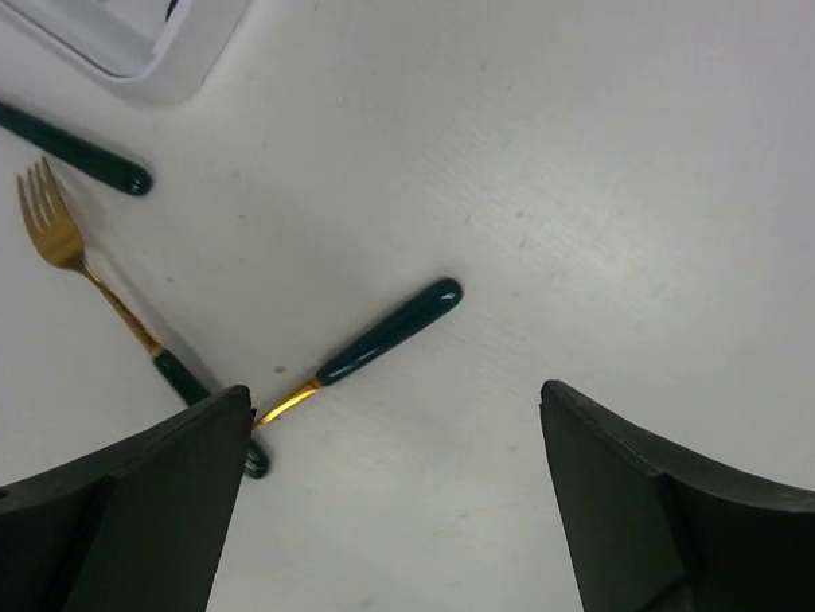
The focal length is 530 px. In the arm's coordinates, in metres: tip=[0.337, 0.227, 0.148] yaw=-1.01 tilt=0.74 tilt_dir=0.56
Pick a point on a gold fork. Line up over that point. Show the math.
Gold fork: pixel (54, 234)
Spot straight below the gripper: (403, 334)
Error right in the picture ~ -0.165 m
Error up in the picture ~ 0.050 m
Picture right, in the arm's axes = (cos(yaw), sin(yaw)) = (cos(-1.01), sin(-1.01)) = (0.532, -0.847)
Picture up, in the arm's axes = (-sin(yaw), cos(yaw)) = (0.847, 0.532)
Move = error right * picture right + error up * picture up = -0.165 * (0.532, -0.847) + 0.050 * (0.847, 0.532) = (-0.045, 0.166) m
New position = tip + move = (0.337, 0.227) + (-0.045, 0.166) = (0.292, 0.393) m
Distance to move = sqrt((-0.045)**2 + 0.166**2) = 0.172 m
Already lined up (within 0.02 m)? 0.172 >= 0.02, so no
